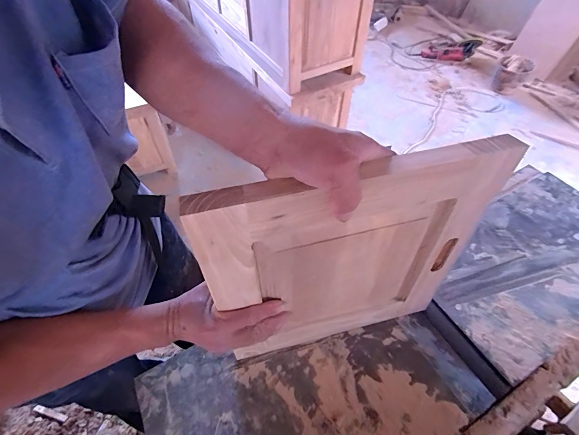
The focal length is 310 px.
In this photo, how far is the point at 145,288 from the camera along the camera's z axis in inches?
21.41

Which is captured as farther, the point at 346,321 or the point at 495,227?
the point at 495,227

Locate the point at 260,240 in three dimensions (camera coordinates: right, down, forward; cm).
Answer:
(-3.0, 2.3, 30.8)

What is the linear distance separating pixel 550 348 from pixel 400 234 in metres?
0.399

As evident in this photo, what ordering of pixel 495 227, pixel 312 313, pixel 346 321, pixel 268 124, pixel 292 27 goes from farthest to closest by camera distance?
pixel 292 27 → pixel 495 227 → pixel 346 321 → pixel 312 313 → pixel 268 124

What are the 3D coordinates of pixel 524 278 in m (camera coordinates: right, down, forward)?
(0.450, 0.117, 0.614)

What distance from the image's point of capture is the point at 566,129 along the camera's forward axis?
2.101 m

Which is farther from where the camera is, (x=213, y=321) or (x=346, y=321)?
(x=346, y=321)

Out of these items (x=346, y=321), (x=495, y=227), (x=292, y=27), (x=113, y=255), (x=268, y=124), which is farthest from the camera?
(x=292, y=27)

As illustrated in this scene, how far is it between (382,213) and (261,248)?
133 millimetres

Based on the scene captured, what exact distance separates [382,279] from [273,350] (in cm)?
22.4

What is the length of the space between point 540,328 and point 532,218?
26.2cm

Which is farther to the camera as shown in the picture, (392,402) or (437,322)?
(437,322)

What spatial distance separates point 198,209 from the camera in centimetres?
26.0

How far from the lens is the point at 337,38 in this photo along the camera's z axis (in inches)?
53.05

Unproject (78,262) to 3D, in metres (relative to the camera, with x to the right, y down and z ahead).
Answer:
(-0.229, 0.049, 0.323)

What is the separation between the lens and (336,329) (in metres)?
0.533

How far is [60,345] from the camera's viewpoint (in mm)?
311

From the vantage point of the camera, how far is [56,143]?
0.734 feet

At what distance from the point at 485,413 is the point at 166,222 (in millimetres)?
643

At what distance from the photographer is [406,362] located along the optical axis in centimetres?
51.7

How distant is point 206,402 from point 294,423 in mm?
139

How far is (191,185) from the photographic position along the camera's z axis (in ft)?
5.915
